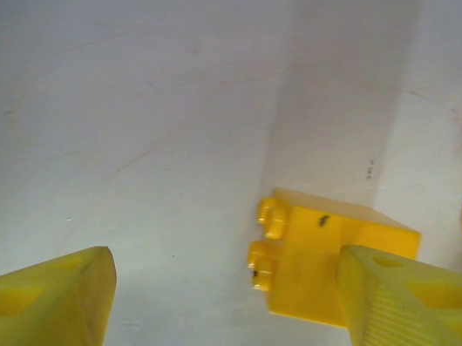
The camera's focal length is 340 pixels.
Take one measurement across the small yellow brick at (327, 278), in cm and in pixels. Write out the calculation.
True size: about 4.3 cm
Opposite edges: (318, 322), (344, 202)
Size in the image = sqrt((344 - 318)^2 + (322 - 202)^2) = 123 px
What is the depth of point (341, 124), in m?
0.13
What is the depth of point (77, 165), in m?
0.13
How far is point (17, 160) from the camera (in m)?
0.13
